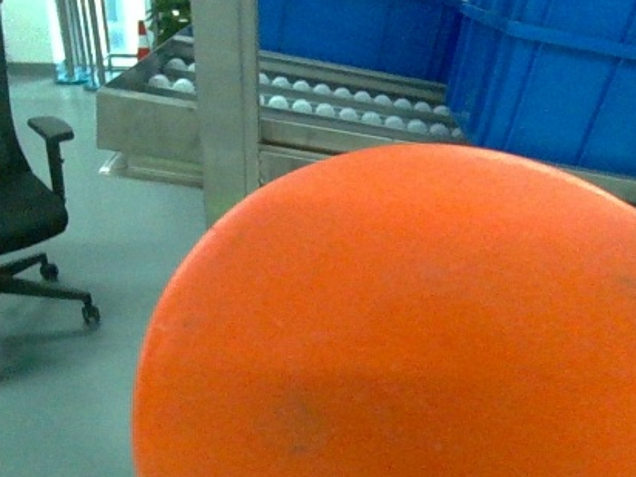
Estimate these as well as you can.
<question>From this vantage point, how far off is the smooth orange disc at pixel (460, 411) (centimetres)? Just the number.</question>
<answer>6.0</answer>
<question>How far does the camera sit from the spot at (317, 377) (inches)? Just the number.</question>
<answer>2.4</answer>
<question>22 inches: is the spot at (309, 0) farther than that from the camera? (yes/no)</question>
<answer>yes</answer>
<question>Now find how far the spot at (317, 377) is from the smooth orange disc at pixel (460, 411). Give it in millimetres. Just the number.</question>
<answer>15</answer>
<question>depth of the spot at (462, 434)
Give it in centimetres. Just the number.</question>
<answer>5.9</answer>
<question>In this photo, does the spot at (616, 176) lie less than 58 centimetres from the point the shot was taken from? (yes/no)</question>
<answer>no</answer>
